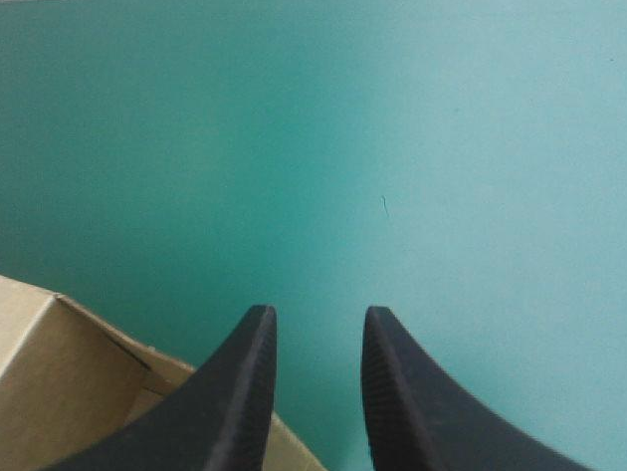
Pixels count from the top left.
In this image, which is closer: pixel (528, 117) or pixel (138, 145)? Answer: pixel (528, 117)
Distance from camera: which is greater, pixel (84, 278) or pixel (622, 197)? Answer: pixel (84, 278)
What is the distance between the camera and pixel (160, 119) (m)? Answer: 0.442 m
